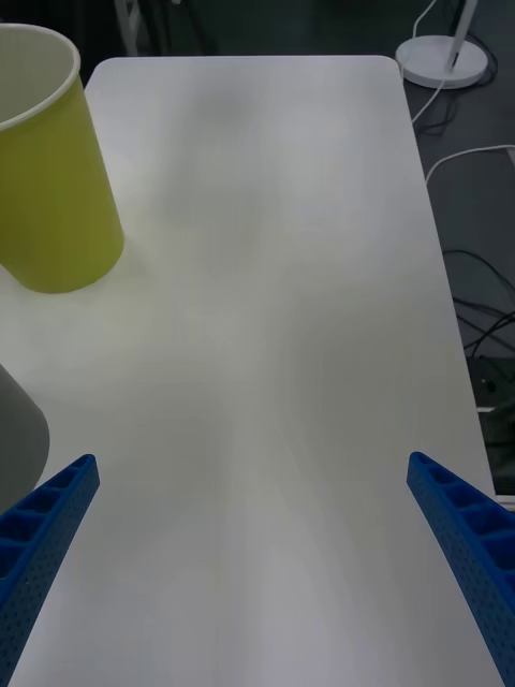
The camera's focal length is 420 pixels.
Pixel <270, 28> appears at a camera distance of 2.53m.
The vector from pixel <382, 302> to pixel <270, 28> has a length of 2.75m.
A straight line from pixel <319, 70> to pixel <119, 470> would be 0.81m long.
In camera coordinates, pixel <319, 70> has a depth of 0.81m.
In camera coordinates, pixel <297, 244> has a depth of 0.57m.
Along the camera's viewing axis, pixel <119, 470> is 0.42m out.
